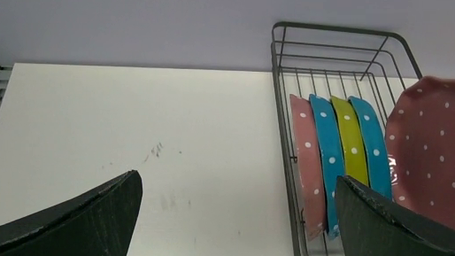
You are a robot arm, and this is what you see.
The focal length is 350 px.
The left/right displacement of the teal plate @ <327, 156> relative to the tool tip is 8.9 centimetres right.
From where the picture was taken, the pink plate @ <303, 163> is about 38.1 centimetres away.
The off-center distance of the yellow-green plate @ <351, 143> from the gripper centerline is 11.9 centimetres right.
Centering the tool tip on the pink plate @ <303, 163> calls for a sideways translation of 6.1 centimetres right.
The yellow-green plate @ <351, 143> appears at a camera distance of 39.6 centimetres.
